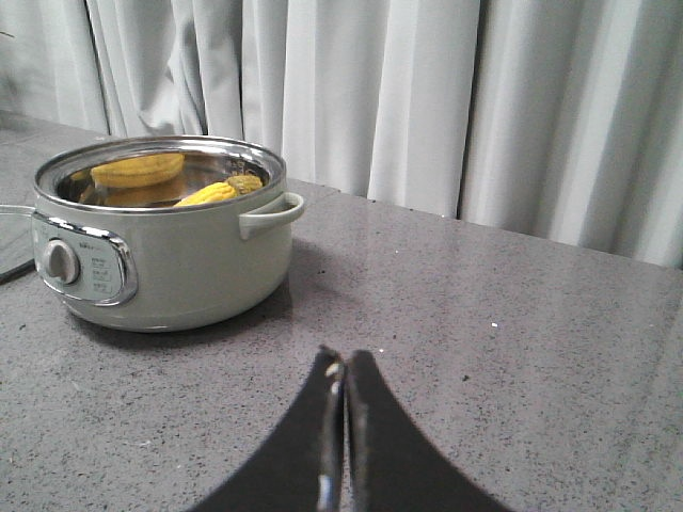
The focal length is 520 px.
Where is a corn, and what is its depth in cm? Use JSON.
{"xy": [141, 171], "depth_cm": 60.1}
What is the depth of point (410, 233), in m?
0.733
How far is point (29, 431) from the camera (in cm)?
38.7
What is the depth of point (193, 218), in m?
0.439
